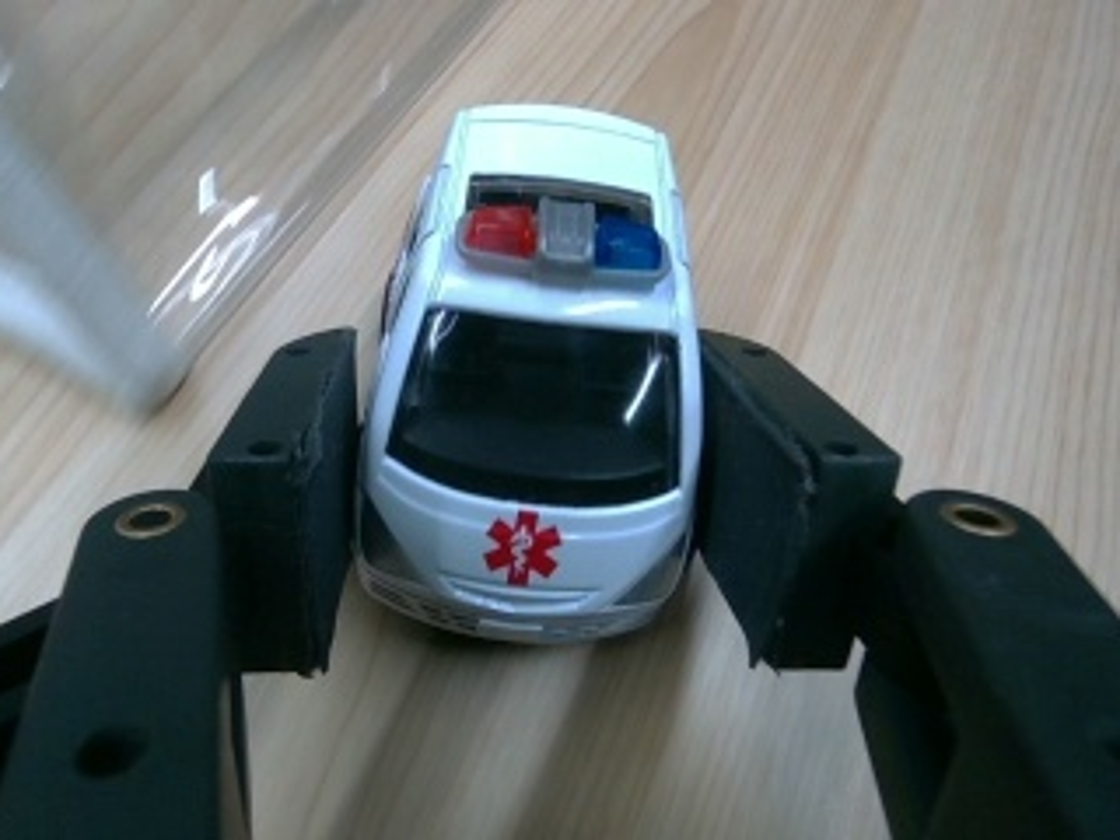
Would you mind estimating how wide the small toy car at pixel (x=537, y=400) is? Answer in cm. 3.6 centimetres.
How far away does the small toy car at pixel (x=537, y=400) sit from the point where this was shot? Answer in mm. 88 millimetres.
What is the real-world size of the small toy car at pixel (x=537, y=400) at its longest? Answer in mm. 68 millimetres.
